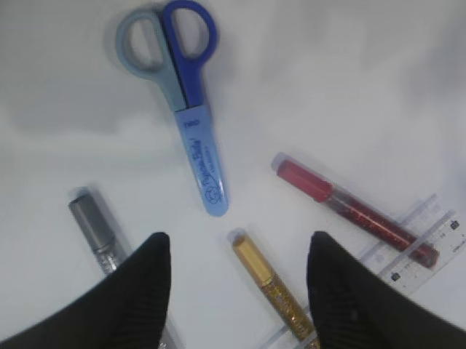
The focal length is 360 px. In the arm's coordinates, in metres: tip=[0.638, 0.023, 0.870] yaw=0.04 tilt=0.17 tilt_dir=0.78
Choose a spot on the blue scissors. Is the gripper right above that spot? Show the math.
Blue scissors: at (178, 79)
Where the gripper would land: (218, 176)
Gap right in the picture ≈ -0.022 m
Gap up in the picture ≈ 0.055 m
Picture right, in the arm's axes = (cos(yaw), sin(yaw)) = (cos(0.04), sin(0.04)) = (0.999, 0.040)
Picture up, in the arm's axes = (-sin(yaw), cos(yaw)) = (-0.040, 0.999)
Move = gap right * picture right + gap up * picture up = -0.022 * (0.999, 0.040) + 0.055 * (-0.040, 0.999) = (-0.024, 0.054) m
Goal = tip + move = (0.638, 0.023) + (-0.024, 0.054) = (0.614, 0.077) m
Distance to move = sqrt((-0.024)^2 + 0.054^2) = 0.059 m
Lined up (within 0.02 m)? 0.059 >= 0.02, so no
